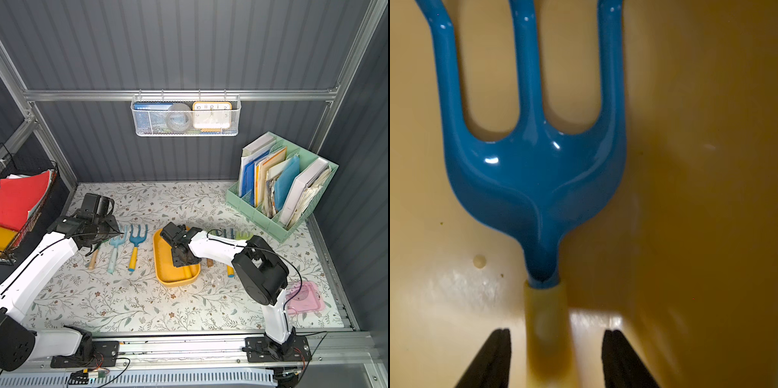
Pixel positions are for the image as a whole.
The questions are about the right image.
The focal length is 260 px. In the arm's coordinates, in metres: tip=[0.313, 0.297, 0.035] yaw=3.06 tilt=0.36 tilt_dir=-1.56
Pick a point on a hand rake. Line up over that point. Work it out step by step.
Hand rake: pixel (535, 172)
Spot straight below the gripper: (561, 340)
Offset right in the picture ≈ -0.011 m
Offset up in the picture ≈ 0.058 m
Picture right, in the arm's axes = (cos(yaw), sin(yaw)) = (cos(3.06), sin(3.06)) = (-0.997, 0.082)
Picture up, in the arm's axes = (-sin(yaw), cos(yaw)) = (-0.082, -0.997)
Move = offset right × picture right + offset up × picture up = -0.011 × (-0.997, 0.082) + 0.058 × (-0.082, -0.997) = (0.006, -0.059) m
Goal = tip + move = (0.313, 0.297) + (0.006, -0.059) = (0.319, 0.238) m
Length of the move = √(0.006² + (-0.059)²) = 0.059 m
Lined up before moving (within 0.02 m)? 0.059 ≥ 0.02, so no
